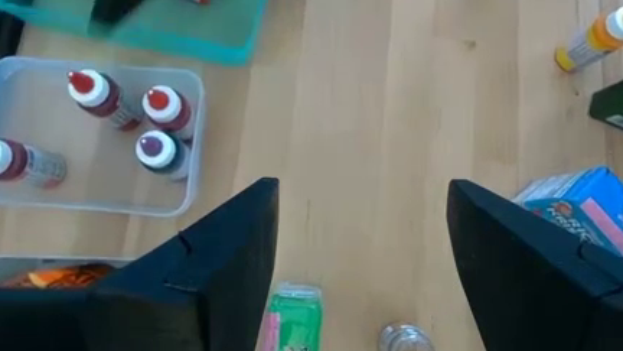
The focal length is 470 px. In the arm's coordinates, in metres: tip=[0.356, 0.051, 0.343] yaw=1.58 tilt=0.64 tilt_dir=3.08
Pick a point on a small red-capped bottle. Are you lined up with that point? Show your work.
Small red-capped bottle: at (94, 90)
Where the gripper would land if it went straight down: (310, 243)
Offset right in the image ≈ -0.177 m
Offset up in the image ≈ 0.114 m
Image right, in the arm's axes = (cos(yaw), sin(yaw)) = (cos(1.58), sin(1.58)) = (-0.009, 1.000)
Image up, in the arm's axes = (-sin(yaw), cos(yaw)) = (-1.000, -0.009)
Move = offset right × image right + offset up × image up = -0.177 × (-0.009, 1.000) + 0.114 × (-1.000, -0.009) = (-0.112, -0.178) m
New position = tip + move = (0.356, 0.051) + (-0.112, -0.178) = (0.244, -0.127) m
Distance to move = √((-0.112)² + (-0.178)²) = 0.210 m
Lined up (within 0.02 m)? 0.210 ≥ 0.02, so no
